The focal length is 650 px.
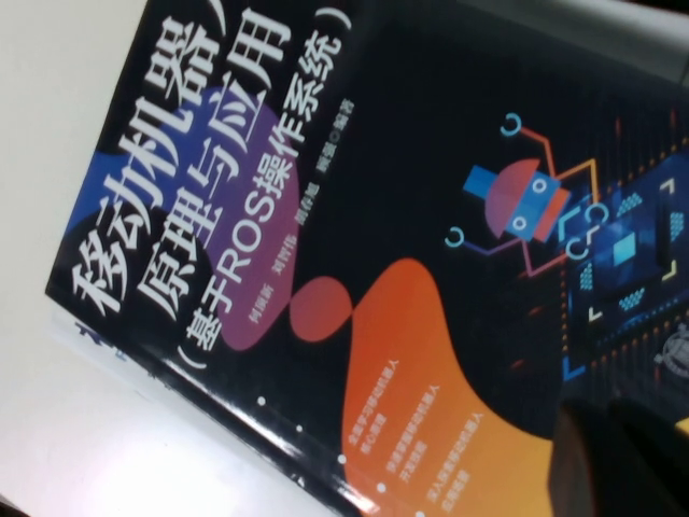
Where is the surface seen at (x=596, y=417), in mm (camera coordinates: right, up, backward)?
(41, -23, -106)

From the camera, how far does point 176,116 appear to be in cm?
26.1

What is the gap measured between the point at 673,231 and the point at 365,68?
11.0cm

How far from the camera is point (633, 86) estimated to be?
18.9 centimetres

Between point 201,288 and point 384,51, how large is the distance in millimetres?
112

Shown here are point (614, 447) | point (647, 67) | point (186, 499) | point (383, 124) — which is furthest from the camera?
point (186, 499)

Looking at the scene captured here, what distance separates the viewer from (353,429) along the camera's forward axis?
0.228 metres

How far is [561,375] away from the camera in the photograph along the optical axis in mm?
199

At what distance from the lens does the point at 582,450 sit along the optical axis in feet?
0.325

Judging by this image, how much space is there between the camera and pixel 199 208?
256 mm

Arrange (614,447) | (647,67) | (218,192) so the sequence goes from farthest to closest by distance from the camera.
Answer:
(218,192) → (647,67) → (614,447)

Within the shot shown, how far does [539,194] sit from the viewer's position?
20.0cm

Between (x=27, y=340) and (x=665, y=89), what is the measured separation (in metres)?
0.296

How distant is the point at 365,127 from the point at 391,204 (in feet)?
0.093

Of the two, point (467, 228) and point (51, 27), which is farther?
point (51, 27)

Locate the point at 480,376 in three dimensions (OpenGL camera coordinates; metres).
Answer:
(0.044, -0.033, -0.209)

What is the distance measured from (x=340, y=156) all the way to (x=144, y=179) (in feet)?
0.297

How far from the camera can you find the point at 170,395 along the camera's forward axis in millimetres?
277

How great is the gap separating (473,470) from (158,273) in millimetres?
145

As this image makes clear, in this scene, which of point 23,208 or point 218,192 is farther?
point 23,208

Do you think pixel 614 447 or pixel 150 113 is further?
pixel 150 113

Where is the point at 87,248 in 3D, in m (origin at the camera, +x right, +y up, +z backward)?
(-0.111, 0.011, -0.288)

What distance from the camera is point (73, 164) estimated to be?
0.298 meters
